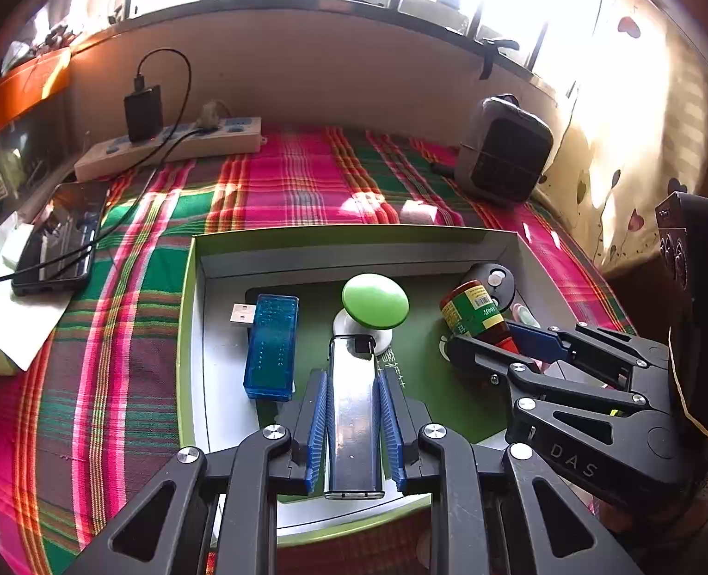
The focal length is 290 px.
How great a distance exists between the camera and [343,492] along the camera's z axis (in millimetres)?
89

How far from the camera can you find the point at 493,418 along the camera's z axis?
138 millimetres

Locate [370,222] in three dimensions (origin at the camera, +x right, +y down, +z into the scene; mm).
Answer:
(14, -55, 235)

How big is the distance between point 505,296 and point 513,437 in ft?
0.35

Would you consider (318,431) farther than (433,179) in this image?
No

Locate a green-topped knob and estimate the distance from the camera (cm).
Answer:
(374,300), 13.6 cm

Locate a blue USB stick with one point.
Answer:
[271,345]

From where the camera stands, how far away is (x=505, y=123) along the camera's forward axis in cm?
25.3

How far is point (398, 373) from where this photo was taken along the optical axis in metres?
0.15

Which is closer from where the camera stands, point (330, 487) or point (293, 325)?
point (330, 487)

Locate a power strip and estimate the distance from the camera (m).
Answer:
[171,144], 0.247 m

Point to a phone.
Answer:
[58, 239]

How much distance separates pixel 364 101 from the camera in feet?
1.26

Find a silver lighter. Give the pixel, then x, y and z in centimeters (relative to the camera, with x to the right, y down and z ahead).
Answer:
[354,424], at (0.0, 5.7, 11.0)

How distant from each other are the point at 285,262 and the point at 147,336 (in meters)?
0.09

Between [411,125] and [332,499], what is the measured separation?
1.654 ft

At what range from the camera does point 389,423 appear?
0.278 feet

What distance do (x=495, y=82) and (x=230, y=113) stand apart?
442 millimetres

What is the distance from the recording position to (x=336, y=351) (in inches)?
5.33

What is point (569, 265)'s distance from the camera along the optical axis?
11.41 inches

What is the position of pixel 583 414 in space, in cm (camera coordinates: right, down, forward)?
(8.3, 4.4, 7.0)

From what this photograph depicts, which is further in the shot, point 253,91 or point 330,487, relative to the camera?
point 253,91

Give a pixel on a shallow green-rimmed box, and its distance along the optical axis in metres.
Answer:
(187, 341), 0.107 metres
